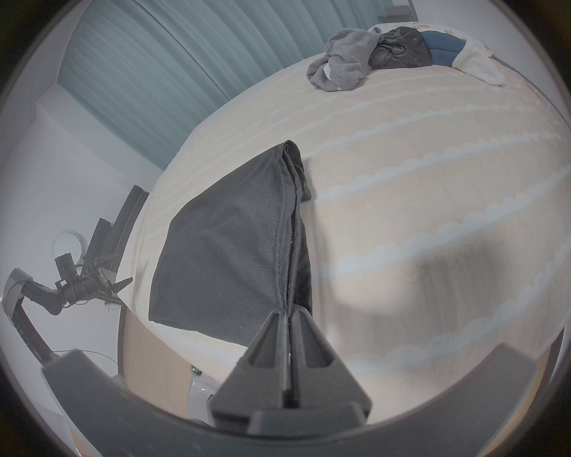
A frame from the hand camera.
**Check whether the distance from the camera to the spot at pixel (x=228, y=245) exceeds 30 cm.
1: Yes 2: No**
2

**Out of the spot at pixel (x=200, y=197) and the spot at pixel (x=309, y=236), which is closer in?
1: the spot at pixel (x=200, y=197) 2: the spot at pixel (x=309, y=236)**
2

**I want to know how far the spot at pixel (x=209, y=323) is from the camera.
1: 13.5 cm 2: 6.4 cm 3: 3.0 cm 4: 1.4 cm**
1

**Depth to the spot at pixel (x=210, y=222), please.
1: 11.2 cm 2: 34.5 cm 3: 19.6 cm**
3

**How far is the spot at pixel (x=210, y=222) to the spot at pixel (x=309, y=236)?
1: 9.2 cm 2: 13.5 cm**
2

**Give me the direct distance from the spot at pixel (x=369, y=270) to the spot at pixel (x=209, y=323).
1: 34.0 cm 2: 71.9 cm 3: 16.1 cm**
3

**At what distance from the camera does the spot at pixel (x=227, y=344) appear?
1: 12.5 cm 2: 40.8 cm 3: 18.6 cm 4: 27.5 cm**
1

